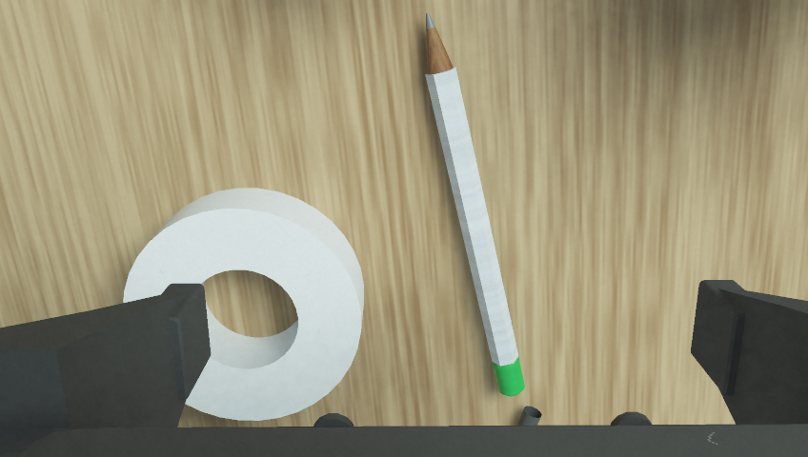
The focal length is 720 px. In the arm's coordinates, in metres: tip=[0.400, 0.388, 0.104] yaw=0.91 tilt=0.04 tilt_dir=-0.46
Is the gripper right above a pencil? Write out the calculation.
Pencil: pixel (472, 212)
Where the gripper would land: (433, 199)
Gap right in the image ≈ 0.010 m
Gap up in the image ≈ -0.002 m
Image right, in the arm's axes = (cos(yaw), sin(yaw)) = (cos(0.91), sin(0.91)) = (0.614, 0.790)
Image up, in the arm's axes = (-sin(yaw), cos(yaw)) = (-0.790, 0.614)
Move = gap right * image right + gap up * image up = 0.010 * (0.614, 0.790) + (-0.002) * (-0.790, 0.614) = (0.008, 0.007) m
Target = tip + move = (0.400, 0.388) + (0.008, 0.007) = (0.408, 0.395) m
Distance to move = sqrt(0.008^2 + 0.007^2) = 0.011 m
Lined up (within 0.02 m)? 0.011 < 0.02, so yes
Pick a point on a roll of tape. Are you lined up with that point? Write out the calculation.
Roll of tape: pixel (278, 253)
Where the gripper would land: (433, 199)
Gap right in the image ≈ -0.045 m
Gap up in the image ≈ -0.009 m
Image right, in the arm's axes = (cos(yaw), sin(yaw)) = (cos(0.91), sin(0.91)) = (0.614, 0.790)
Image up, in the arm's axes = (-sin(yaw), cos(yaw)) = (-0.790, 0.614)
Move = gap right * image right + gap up * image up = -0.045 * (0.614, 0.790) + (-0.009) * (-0.790, 0.614) = (-0.021, -0.041) m
Target = tip + move = (0.400, 0.388) + (-0.021, -0.041) = (0.379, 0.347) m
Distance to move = sqrt((-0.021)^2 + (-0.041)^2) = 0.046 m
Lined up (within 0.02 m)? 0.046 >= 0.02, so no
